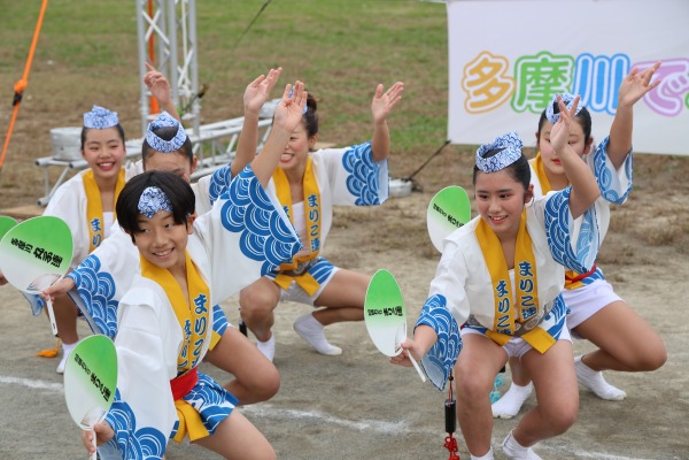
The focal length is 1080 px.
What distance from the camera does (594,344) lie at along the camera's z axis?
4836 mm

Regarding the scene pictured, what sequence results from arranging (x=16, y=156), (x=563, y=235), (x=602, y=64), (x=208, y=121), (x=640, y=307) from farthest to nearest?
(x=208, y=121), (x=16, y=156), (x=602, y=64), (x=640, y=307), (x=563, y=235)

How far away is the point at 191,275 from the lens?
347 centimetres

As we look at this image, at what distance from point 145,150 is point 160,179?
1010mm

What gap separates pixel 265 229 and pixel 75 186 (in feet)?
5.16

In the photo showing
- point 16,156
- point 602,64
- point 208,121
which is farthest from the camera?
point 208,121

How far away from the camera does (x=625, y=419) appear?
14.6ft

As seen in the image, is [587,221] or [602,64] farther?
[602,64]

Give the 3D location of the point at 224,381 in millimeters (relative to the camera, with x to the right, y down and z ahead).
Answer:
(-551, 693, 4973)

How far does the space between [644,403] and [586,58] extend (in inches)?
128

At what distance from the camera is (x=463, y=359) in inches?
153

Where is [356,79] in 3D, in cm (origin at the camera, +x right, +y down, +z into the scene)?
(16, -201, 1453)

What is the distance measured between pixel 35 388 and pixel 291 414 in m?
1.21

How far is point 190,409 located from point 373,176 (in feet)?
6.28

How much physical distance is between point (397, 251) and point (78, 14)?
15.8 meters

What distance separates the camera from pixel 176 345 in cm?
338

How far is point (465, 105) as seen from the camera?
7.68 m

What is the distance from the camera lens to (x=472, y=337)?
4.00m

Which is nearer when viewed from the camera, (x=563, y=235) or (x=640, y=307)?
(x=563, y=235)

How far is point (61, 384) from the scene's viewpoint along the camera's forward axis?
193 inches

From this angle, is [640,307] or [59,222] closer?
[59,222]

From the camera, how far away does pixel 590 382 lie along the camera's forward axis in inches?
183

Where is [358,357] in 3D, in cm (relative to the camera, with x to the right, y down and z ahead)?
(7, 62, 527)
